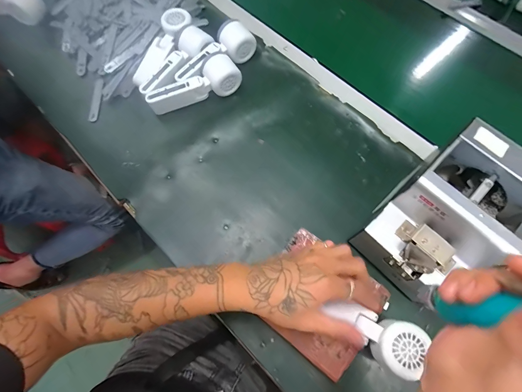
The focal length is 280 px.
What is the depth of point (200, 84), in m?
0.47
